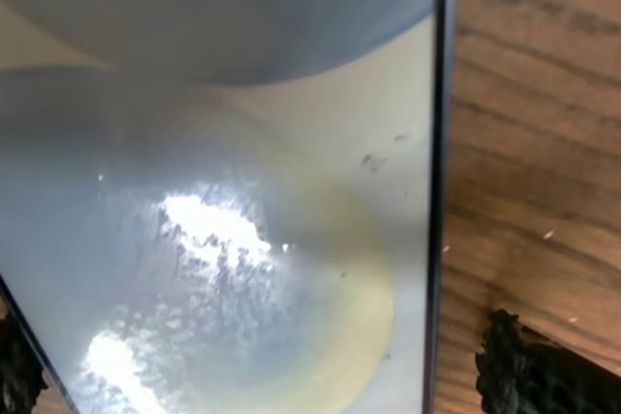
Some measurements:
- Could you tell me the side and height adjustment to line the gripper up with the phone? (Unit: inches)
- Slide 0.5 inches to the left and 2.2 inches up.
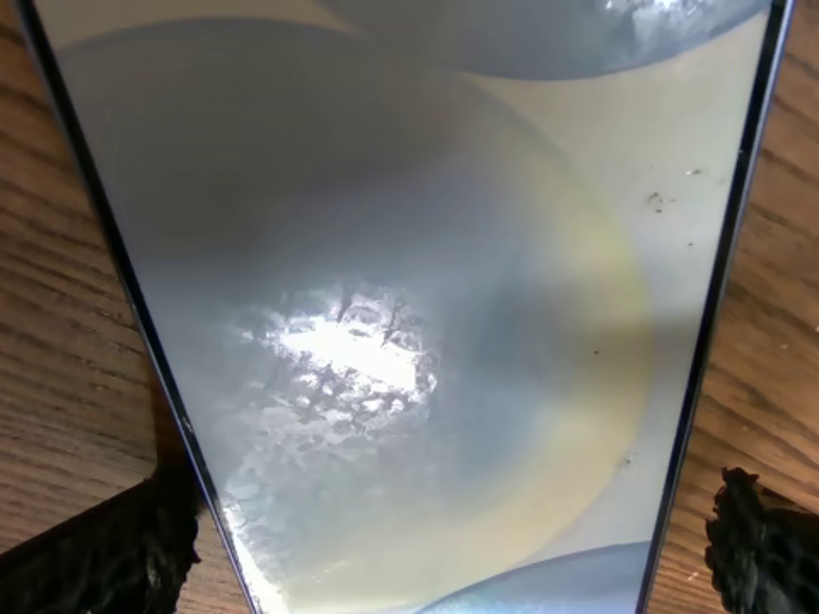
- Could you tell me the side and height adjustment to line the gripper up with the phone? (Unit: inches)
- Slide 0.2 inches to the left and 2.2 inches up.
